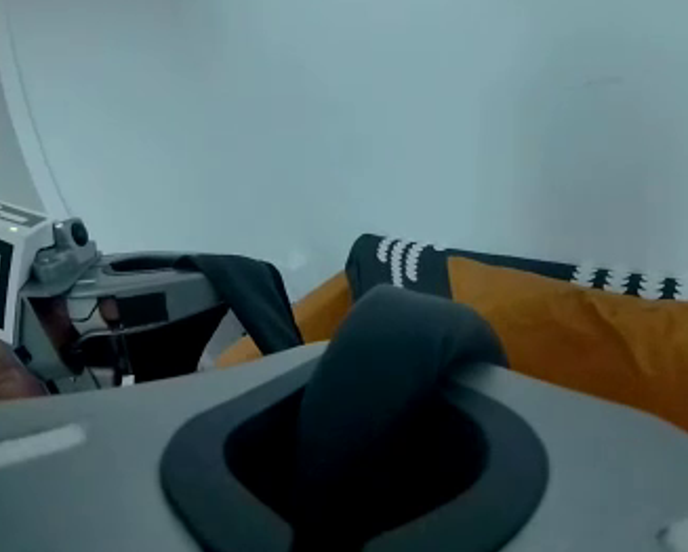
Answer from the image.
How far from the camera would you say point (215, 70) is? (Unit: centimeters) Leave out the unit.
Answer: 141.7
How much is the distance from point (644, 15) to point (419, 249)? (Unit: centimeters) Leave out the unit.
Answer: 78.5
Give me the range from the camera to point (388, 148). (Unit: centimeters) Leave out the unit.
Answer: 83.3
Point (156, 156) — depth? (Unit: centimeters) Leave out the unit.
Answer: 147.5
